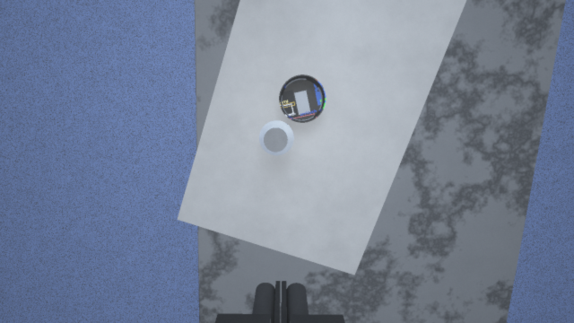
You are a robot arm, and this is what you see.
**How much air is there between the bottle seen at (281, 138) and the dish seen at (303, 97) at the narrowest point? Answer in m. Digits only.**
0.008

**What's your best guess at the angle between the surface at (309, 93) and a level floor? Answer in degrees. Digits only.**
0

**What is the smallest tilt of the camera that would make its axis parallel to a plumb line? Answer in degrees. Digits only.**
9

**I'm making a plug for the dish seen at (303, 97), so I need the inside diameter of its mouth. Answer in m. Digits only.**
0.070

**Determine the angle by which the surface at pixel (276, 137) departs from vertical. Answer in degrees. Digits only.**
90

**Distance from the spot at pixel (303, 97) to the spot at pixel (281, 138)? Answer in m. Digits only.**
0.131

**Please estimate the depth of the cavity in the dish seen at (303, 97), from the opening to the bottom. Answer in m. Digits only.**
0.018

